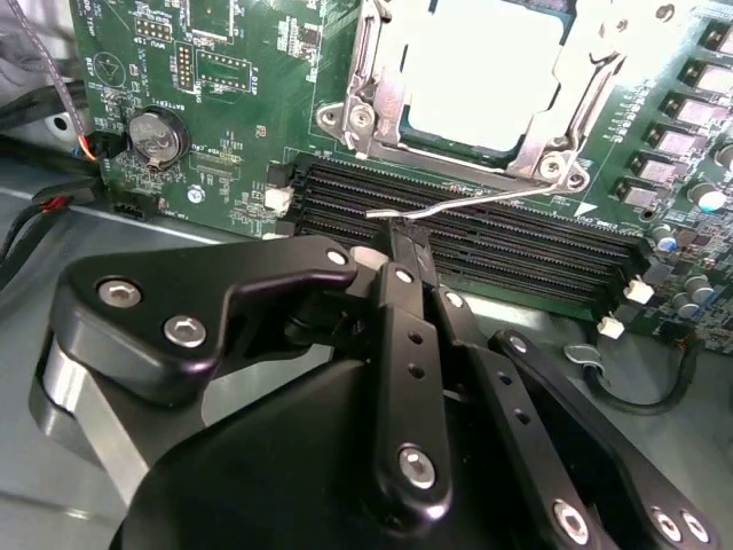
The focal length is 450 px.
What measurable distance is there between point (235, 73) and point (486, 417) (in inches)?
5.64

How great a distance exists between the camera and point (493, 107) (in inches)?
5.83

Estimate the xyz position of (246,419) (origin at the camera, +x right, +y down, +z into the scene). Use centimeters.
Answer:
(-1.8, 2.2, 6.7)

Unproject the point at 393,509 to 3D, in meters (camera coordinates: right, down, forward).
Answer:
(0.004, 0.030, 0.058)

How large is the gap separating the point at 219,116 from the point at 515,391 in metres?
0.145

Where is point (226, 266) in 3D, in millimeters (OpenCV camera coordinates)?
(-28, -1, 90)

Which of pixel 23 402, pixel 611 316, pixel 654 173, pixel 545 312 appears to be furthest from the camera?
pixel 545 312

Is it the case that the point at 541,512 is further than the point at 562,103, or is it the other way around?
the point at 562,103

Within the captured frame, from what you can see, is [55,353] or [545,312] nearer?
[55,353]

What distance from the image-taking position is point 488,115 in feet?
0.491

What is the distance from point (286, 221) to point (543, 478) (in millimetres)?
130

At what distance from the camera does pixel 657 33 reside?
0.135m

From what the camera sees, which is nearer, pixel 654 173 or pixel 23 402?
pixel 23 402

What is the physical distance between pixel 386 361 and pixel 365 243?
0.382 feet

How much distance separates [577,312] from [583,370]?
0.027 meters

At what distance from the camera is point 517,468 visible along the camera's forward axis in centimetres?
7.1

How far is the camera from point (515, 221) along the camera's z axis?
0.178m

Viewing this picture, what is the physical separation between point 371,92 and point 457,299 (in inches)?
3.05

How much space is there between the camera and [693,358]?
182mm

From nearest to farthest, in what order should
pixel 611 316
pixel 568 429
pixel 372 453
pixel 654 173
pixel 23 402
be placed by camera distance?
pixel 372 453
pixel 568 429
pixel 23 402
pixel 654 173
pixel 611 316

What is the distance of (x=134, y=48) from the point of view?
162mm

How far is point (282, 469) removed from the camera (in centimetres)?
6.2

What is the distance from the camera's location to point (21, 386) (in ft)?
0.439
